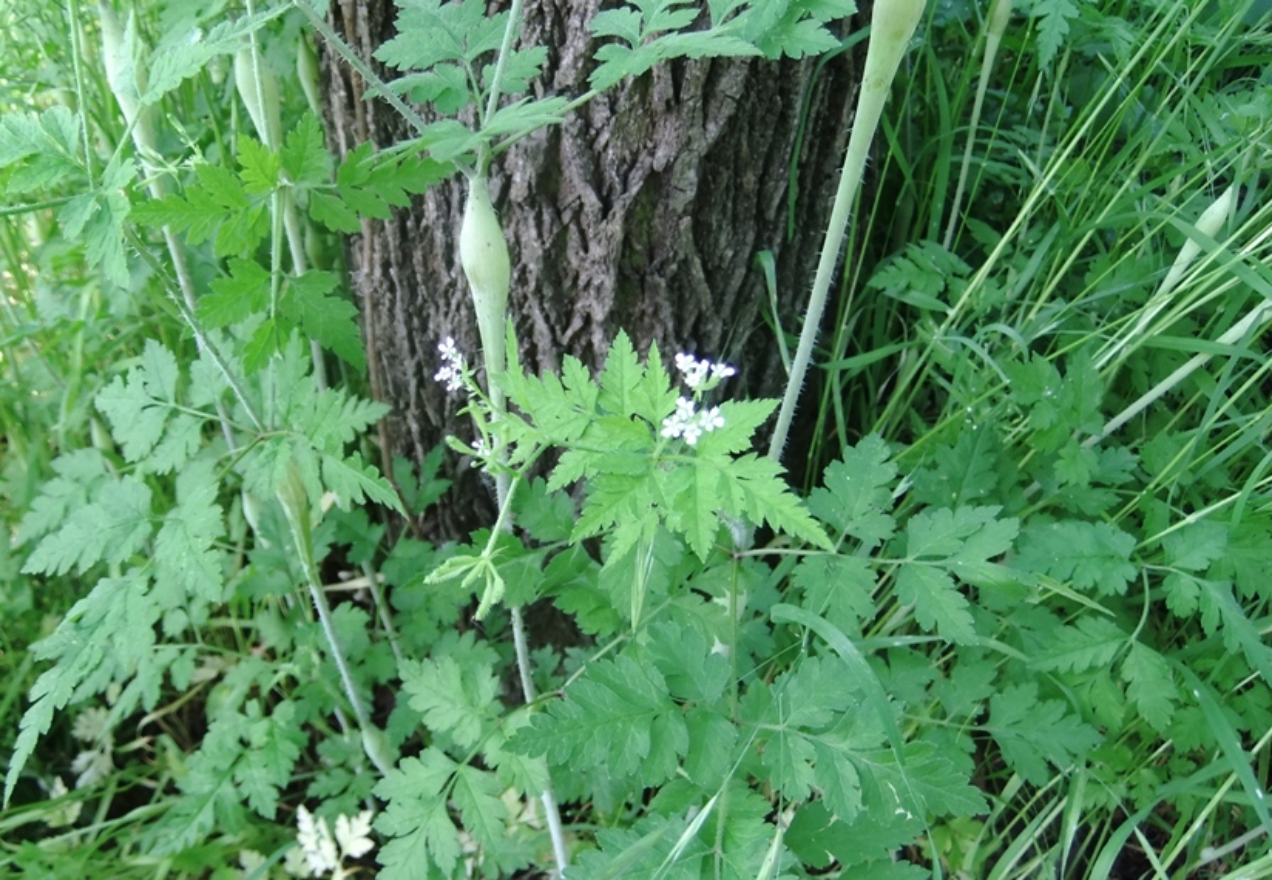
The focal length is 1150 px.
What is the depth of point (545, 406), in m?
0.30
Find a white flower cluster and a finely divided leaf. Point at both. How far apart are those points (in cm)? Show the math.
White flower cluster: pixel (689, 406), depth ≈ 29.4 cm
Finely divided leaf: pixel (612, 723), depth ≈ 31.0 cm
Difference across the image ≈ 8.7 cm
Depth difference = 31.0 − 29.4 = 1.6 cm
Distance = √(difference across the image² + depth difference²) = √(8.7² + 1.6²) = 8.8 cm
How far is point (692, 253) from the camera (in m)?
0.42
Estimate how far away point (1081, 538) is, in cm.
38.2
